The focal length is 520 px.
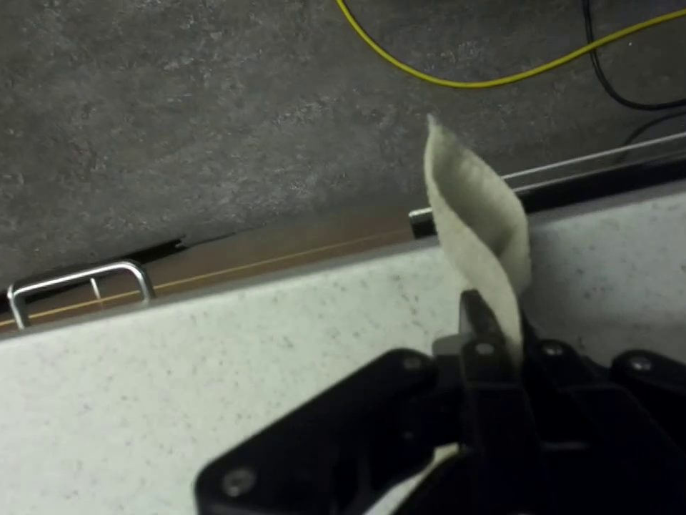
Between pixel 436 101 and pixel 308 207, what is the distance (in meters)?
0.356

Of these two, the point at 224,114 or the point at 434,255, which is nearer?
the point at 434,255

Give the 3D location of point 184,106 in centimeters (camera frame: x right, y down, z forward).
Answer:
(-35.3, -33.8, 120.9)

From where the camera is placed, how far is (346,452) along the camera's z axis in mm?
98

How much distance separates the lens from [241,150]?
1187 millimetres

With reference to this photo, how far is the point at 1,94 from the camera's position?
134.8 centimetres

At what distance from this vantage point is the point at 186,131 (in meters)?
1.220

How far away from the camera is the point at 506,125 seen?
0.997m

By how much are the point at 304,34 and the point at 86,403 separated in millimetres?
1004

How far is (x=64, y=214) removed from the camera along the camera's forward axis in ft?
4.473

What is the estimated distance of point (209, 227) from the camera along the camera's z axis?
4.108 ft

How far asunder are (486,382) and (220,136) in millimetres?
1169

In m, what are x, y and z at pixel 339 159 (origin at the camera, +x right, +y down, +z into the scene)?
(-0.006, -0.208, 1.123)

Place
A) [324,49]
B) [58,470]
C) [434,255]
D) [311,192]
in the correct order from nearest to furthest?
[434,255] → [58,470] → [324,49] → [311,192]

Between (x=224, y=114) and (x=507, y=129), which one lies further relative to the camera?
(x=224, y=114)

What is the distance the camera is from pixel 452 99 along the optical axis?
1021 mm

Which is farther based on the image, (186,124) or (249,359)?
(186,124)

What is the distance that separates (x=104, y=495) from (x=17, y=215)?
4.527ft

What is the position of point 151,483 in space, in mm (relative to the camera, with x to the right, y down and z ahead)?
(-81, 97, 233)

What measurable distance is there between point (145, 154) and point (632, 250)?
1.256 meters

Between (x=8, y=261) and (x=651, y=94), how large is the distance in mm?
1547

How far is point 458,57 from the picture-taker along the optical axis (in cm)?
100.1

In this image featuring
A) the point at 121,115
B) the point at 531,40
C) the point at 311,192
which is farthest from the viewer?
the point at 121,115
